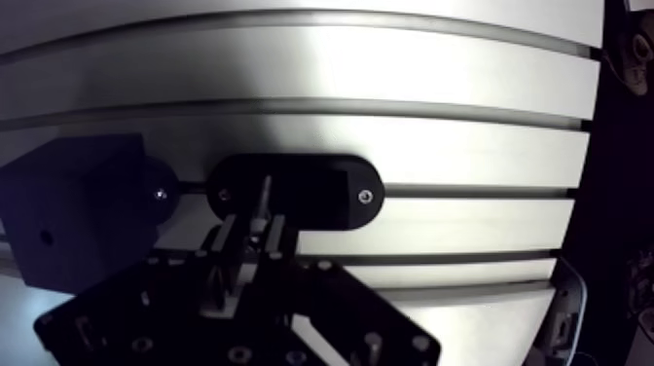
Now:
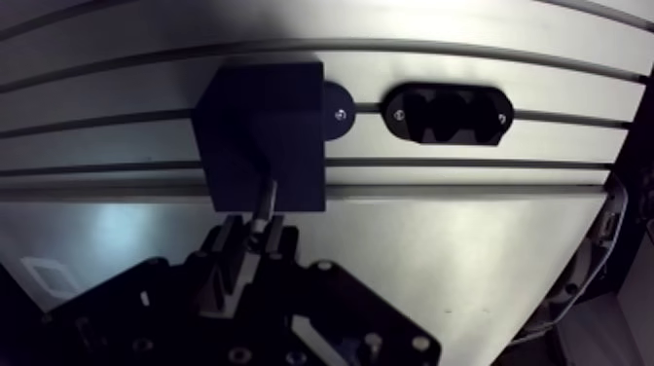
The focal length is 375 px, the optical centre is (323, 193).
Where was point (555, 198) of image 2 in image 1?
[476, 302]
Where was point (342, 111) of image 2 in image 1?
[162, 189]
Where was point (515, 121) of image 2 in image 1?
[396, 200]
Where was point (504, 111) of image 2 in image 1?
[371, 187]
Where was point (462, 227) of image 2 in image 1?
hidden
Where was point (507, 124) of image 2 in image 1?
[377, 203]
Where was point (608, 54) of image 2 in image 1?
[526, 95]
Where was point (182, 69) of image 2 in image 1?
[30, 138]
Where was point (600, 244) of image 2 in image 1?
[555, 355]
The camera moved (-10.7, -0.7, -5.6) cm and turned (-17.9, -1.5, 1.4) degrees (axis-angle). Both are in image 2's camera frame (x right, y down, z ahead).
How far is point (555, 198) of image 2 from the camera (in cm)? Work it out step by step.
Same point in image 1: (476, 302)
Lens distortion: too large to triangulate
Depth by eye ≈ 31.2 cm
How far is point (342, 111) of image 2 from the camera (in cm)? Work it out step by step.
Same point in image 1: (162, 189)
Lens distortion: too large to triangulate
Depth by eye ≈ 26.2 cm
